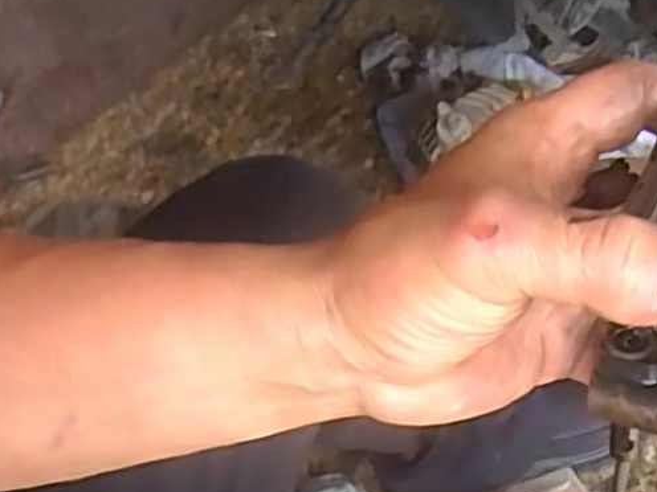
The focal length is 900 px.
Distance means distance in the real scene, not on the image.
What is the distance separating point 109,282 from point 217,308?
3.5 centimetres

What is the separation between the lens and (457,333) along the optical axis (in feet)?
0.730

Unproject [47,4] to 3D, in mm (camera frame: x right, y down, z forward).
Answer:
(-389, -337, 1404)

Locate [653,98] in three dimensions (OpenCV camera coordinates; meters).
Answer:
(0.095, -0.043, 0.256)

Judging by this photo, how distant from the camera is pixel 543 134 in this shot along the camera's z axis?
0.800 feet

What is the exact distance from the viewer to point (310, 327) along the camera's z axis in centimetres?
24.5

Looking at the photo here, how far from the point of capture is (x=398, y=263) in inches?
8.70

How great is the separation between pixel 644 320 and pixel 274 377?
0.108 metres

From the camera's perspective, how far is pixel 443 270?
21.3cm

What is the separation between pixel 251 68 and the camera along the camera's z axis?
3.997 ft

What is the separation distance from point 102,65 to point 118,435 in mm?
1064

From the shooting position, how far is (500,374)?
263 millimetres

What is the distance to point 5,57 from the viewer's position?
1409 mm

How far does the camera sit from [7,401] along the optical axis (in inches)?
10.92

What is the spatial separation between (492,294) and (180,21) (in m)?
1.193

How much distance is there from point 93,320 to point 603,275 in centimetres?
14.4

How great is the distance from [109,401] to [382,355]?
0.287 ft

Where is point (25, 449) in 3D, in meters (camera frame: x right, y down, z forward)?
(-0.089, 0.062, 0.284)
